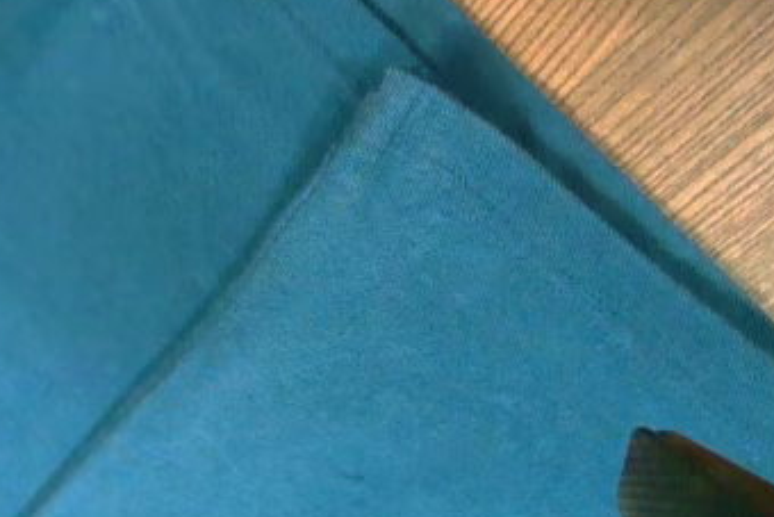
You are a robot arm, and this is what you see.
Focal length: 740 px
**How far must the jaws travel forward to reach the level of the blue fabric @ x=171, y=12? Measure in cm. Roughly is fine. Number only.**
17

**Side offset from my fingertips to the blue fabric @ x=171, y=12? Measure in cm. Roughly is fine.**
left: 4

